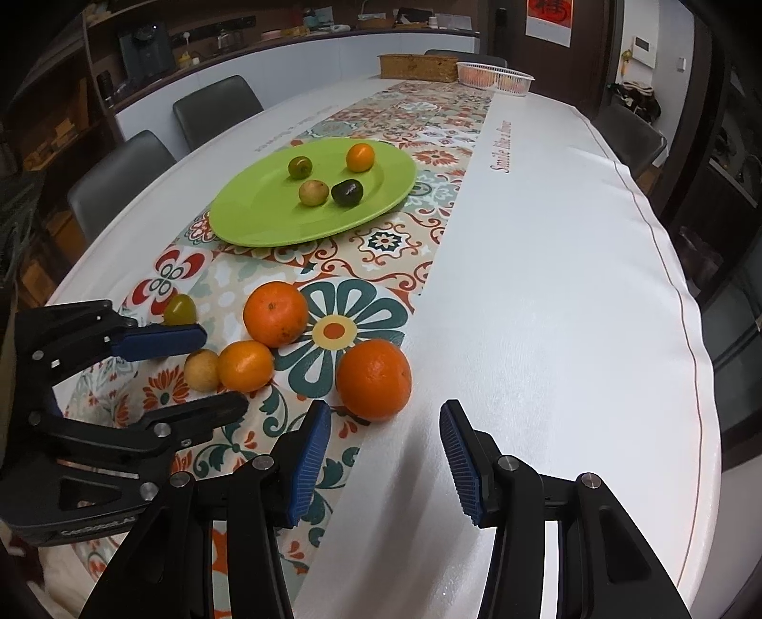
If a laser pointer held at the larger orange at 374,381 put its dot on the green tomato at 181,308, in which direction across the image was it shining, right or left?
left
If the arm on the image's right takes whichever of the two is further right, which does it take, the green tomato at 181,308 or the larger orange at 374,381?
the larger orange
